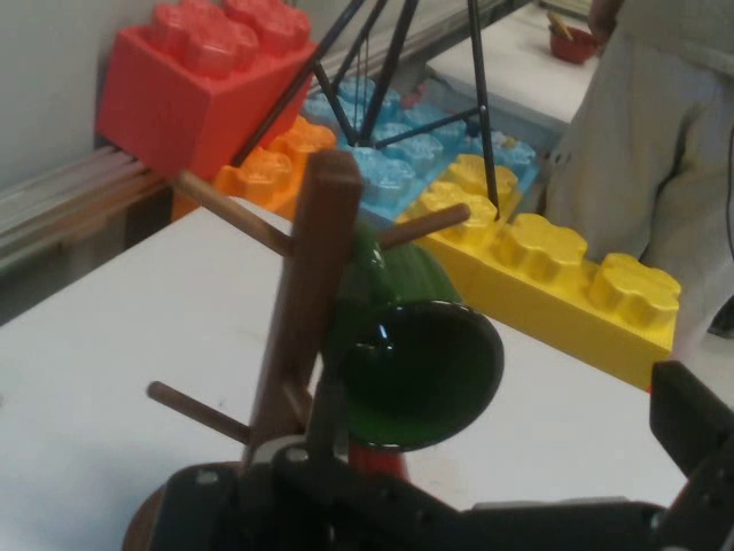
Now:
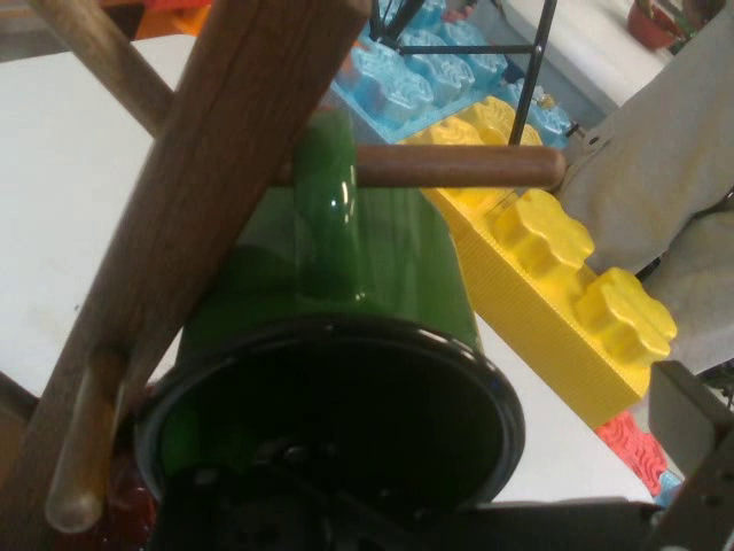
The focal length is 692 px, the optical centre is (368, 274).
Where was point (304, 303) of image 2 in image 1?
[373, 309]
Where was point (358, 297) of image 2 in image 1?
[398, 298]
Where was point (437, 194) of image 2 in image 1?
[444, 246]
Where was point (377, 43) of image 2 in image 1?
[356, 147]
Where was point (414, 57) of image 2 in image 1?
[389, 147]
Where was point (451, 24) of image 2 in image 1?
[409, 110]
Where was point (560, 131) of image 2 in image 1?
[528, 161]
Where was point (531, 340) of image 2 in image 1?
[563, 335]
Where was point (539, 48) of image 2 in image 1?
[483, 107]
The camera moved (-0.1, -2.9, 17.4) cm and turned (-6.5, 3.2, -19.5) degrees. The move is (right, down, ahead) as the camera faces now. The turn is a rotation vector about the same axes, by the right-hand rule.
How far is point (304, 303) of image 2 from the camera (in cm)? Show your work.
Same point in image 1: (373, 309)
Lens distortion: small
Without the rotation = (373, 309) rotated by (6.5, -3.2, 19.5) degrees = (336, 225)
Disparity in y = 225 - 303 = -78 px
Pixels from centre = 225 - 274 = -49 px
Depth = (focal length * move down - pixels from centre * move ahead) / disparity = (692 * (-2.9) - (-49) * 17.4) / (-78) = (-2006.8 - (-852.6)) / (-78) = -1154.2 / (-78) = 14.8 cm
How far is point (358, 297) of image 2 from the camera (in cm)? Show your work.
Same point in image 1: (398, 298)
Lens distortion: small
Without the rotation = (398, 298) rotated by (6.5, -3.2, 19.5) degrees = (364, 223)
Disparity in y = 223 - 297 = -74 px
Pixels from centre = 223 - 274 = -51 px
Depth = (focal length * move down - pixels from centre * move ahead) / disparity = (692 * (-2.9) - (-51) * 17.4) / (-74) = (-2006.8 - (-887.4)) / (-74) = -1119.4 / (-74) = 15.1 cm
